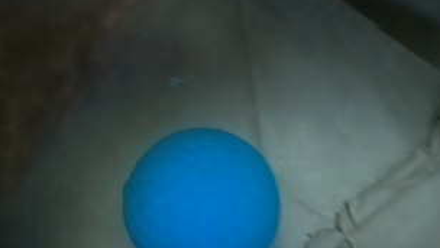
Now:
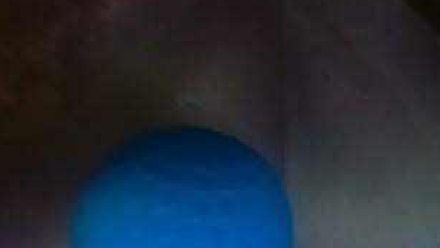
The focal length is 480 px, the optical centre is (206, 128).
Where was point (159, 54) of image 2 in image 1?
[151, 50]
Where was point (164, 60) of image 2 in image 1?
[155, 54]
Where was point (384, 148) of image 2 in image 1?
[327, 95]
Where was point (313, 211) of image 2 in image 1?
[283, 148]
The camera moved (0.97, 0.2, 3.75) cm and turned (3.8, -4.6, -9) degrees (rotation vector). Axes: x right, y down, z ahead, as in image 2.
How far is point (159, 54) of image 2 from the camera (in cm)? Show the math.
Same point in image 1: (151, 50)
Lens distortion: small
With the camera's turn undone = (151, 50) rotated by (-3.8, 4.6, 9) degrees = (200, 78)
Disparity in x = 200 - 159 = 41 px
Pixels from centre = 200 - 206 = -6 px
Depth = (focal length * move right - pixels from centre * move ahead) / disparity = (480 * 0.97 - (-6) * 3.75) / 41 = (465.6 - (-22.5)) / 41 = 488.1 / 41 = 11.9 cm
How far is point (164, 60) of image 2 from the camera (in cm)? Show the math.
Same point in image 1: (155, 54)
Lens distortion: small
With the camera's turn undone = (155, 54) rotated by (-3.8, 4.6, 9) degrees = (203, 82)
Disparity in x = 203 - 164 = 39 px
Pixels from centre = 203 - 206 = -3 px
Depth = (focal length * move right - pixels from centre * move ahead) / disparity = (480 * 0.97 - (-3) * 3.75) / 39 = (465.6 - (-11.25)) / 39 = 476.85 / 39 = 12.2 cm
